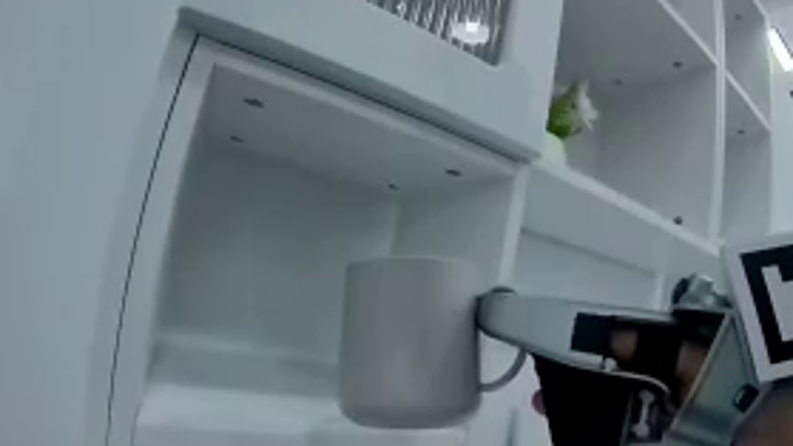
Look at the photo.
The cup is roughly 8.1 centimetres across.
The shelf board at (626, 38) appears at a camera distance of 61.9 centimetres.
